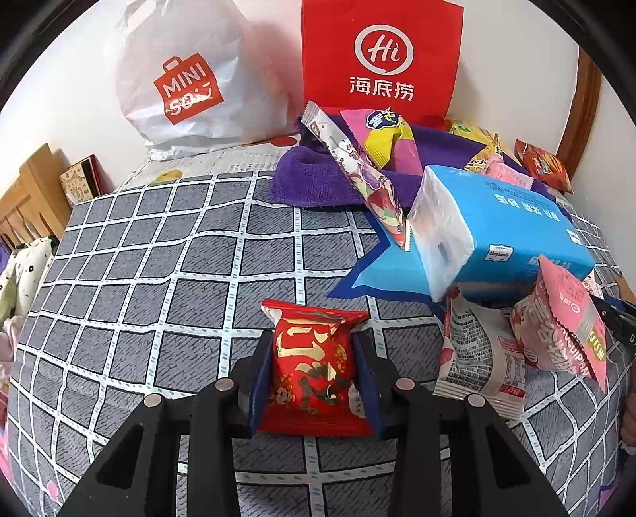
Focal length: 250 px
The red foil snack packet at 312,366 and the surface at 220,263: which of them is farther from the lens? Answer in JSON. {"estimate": "surface at 220,263"}
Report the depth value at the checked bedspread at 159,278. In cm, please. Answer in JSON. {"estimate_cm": 14.9}
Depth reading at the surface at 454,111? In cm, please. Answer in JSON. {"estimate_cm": 34.8}
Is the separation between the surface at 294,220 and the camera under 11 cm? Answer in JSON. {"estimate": false}
